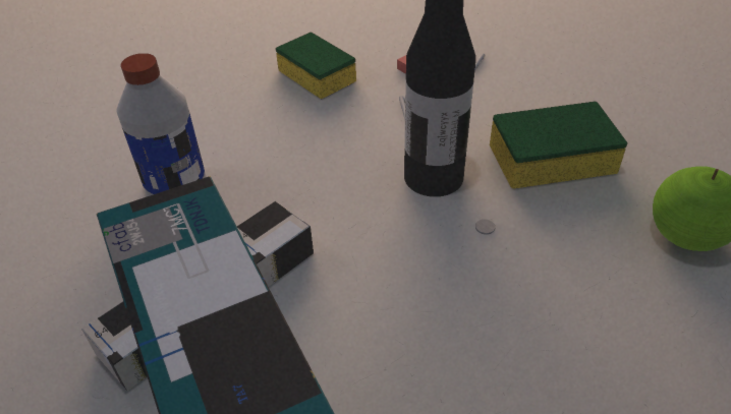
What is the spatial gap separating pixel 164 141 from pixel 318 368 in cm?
24.7

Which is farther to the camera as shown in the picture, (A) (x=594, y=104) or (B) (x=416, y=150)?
(A) (x=594, y=104)

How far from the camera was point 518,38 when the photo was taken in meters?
0.860

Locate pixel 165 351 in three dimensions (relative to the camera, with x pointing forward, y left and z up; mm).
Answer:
(269, 81, -59)

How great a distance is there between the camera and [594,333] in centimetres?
52.9

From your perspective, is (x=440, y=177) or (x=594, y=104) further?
(x=594, y=104)

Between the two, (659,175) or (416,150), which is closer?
(416,150)

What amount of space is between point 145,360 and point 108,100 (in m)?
0.590

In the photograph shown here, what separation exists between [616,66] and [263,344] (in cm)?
67.6

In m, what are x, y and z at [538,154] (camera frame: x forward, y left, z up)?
(0.629, -0.164, 0.050)

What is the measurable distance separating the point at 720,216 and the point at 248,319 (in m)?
0.430

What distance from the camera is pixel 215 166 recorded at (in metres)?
0.691

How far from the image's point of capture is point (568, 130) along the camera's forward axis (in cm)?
65.4

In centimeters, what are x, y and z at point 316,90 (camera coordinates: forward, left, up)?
(76.8, 5.7, 13.5)

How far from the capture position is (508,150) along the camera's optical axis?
64.6cm

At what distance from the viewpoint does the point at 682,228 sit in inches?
21.86

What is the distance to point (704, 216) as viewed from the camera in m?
0.544

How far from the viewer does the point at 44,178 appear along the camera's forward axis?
68.4 cm

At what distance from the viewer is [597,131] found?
65.1 cm

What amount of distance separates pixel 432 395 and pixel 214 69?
0.513m

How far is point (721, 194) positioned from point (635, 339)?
0.460 ft
